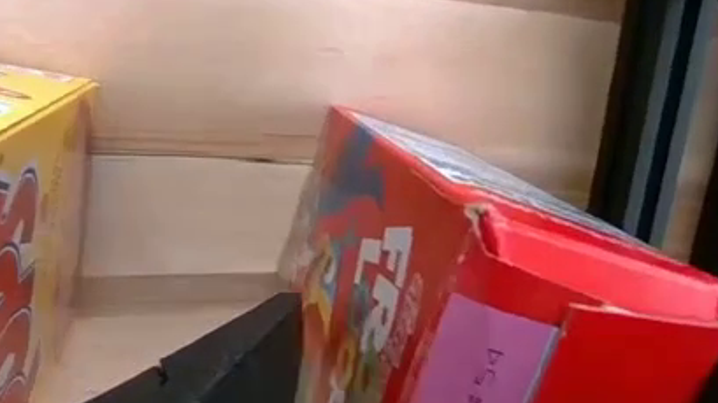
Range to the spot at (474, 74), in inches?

That's 6.9 inches.

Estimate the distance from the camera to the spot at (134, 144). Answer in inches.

6.3 inches.

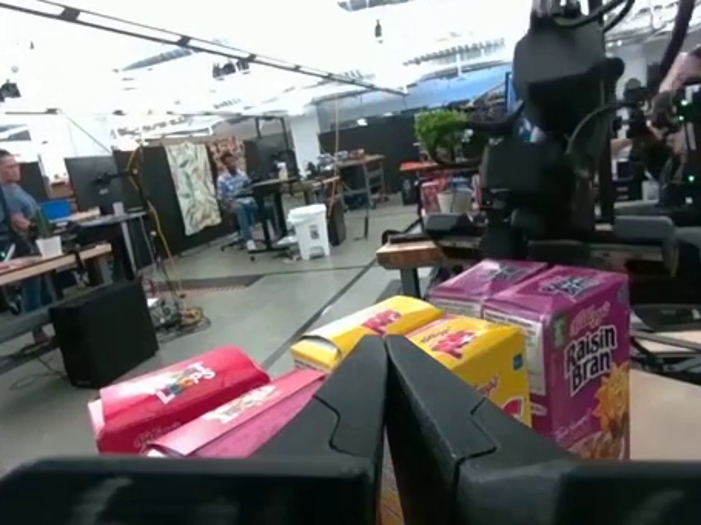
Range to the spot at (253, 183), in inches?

That's 225.4 inches.

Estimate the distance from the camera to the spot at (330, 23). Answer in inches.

213.7 inches.

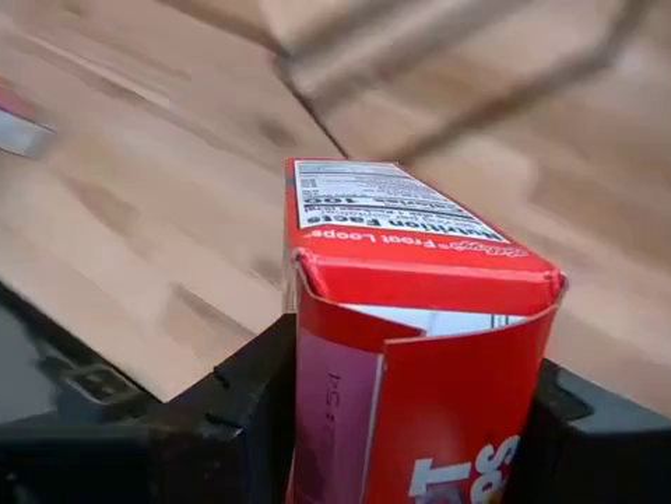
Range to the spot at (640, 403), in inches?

That's 11.6 inches.

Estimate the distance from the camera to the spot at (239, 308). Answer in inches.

15.1 inches.

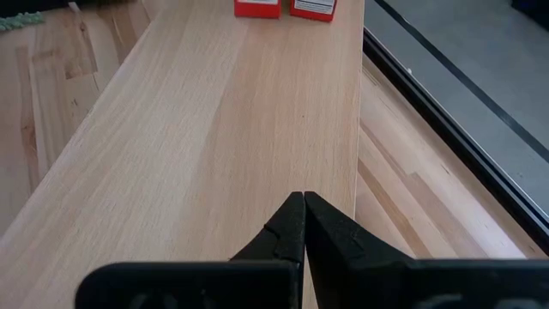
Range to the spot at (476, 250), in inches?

That's 12.5 inches.

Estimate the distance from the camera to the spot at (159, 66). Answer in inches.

9.0 inches.

